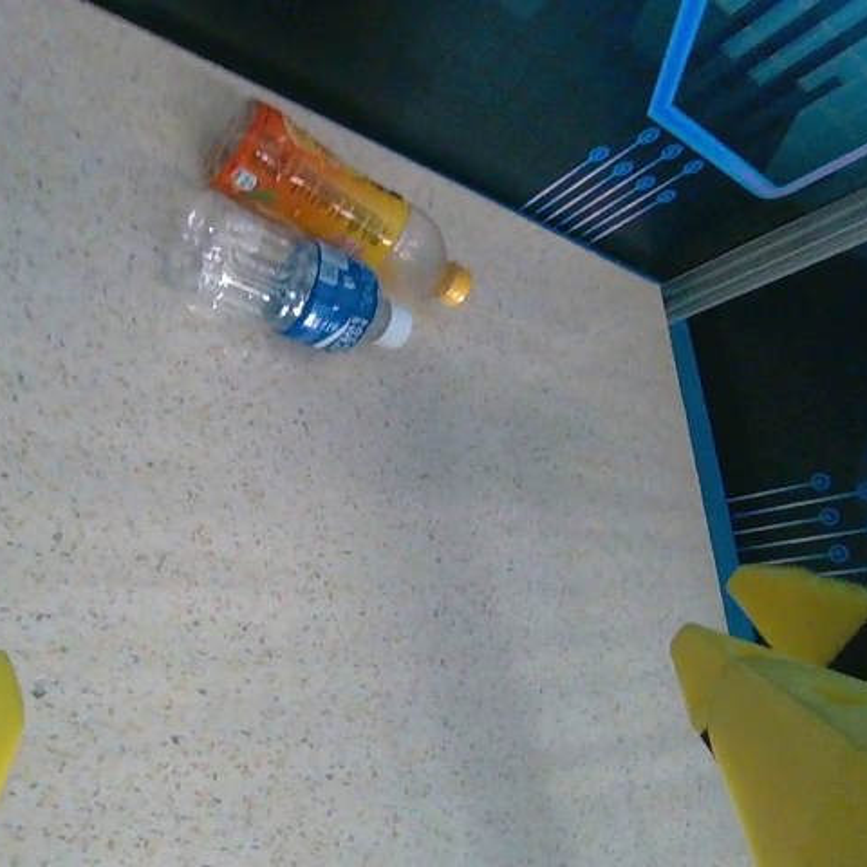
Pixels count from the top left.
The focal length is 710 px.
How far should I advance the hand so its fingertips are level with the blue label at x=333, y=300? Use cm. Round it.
35 centimeters.
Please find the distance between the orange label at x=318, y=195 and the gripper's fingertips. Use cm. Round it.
40 centimeters.
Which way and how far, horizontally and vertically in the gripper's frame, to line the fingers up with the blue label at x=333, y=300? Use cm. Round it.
Left 2 centimeters / down 5 centimeters.
